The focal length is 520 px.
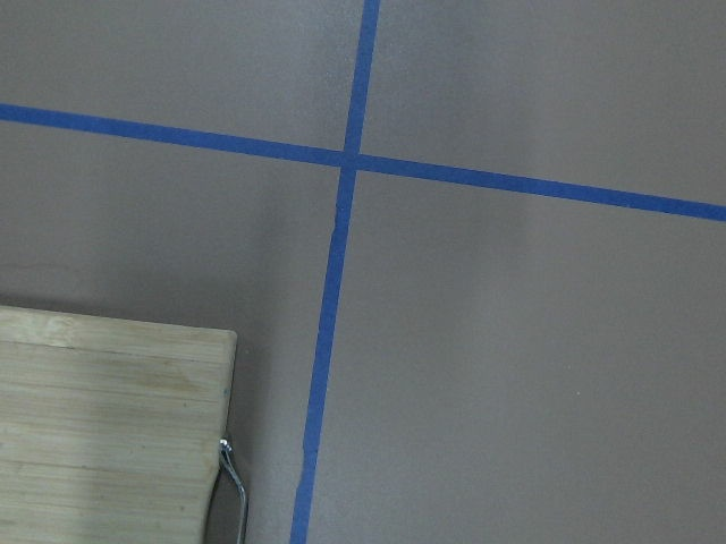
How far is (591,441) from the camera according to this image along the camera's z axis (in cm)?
34.1

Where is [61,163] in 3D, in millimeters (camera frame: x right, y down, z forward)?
(-188, -66, 326)

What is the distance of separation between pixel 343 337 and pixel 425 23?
21.3 cm

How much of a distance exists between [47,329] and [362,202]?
0.662ft

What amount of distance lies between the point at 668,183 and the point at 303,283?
25.3 cm

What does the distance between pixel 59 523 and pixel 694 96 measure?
481mm

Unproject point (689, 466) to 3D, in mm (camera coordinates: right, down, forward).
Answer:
(214, 129, 344)

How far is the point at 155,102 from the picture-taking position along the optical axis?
1.087ft

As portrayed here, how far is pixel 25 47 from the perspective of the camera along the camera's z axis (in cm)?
32.7

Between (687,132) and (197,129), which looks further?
(687,132)

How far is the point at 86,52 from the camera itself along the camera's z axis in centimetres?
33.0

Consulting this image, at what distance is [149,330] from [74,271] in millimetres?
65

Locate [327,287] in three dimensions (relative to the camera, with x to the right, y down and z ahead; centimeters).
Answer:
(-2.4, 1.1, 33.4)

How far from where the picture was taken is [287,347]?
0.330 metres

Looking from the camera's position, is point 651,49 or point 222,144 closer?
point 222,144

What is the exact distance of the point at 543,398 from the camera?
0.340 meters

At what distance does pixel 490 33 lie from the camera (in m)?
0.348

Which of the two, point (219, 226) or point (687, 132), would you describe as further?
point (687, 132)

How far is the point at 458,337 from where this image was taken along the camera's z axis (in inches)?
13.31

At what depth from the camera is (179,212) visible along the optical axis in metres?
0.329

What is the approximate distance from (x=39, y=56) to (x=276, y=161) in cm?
16.2
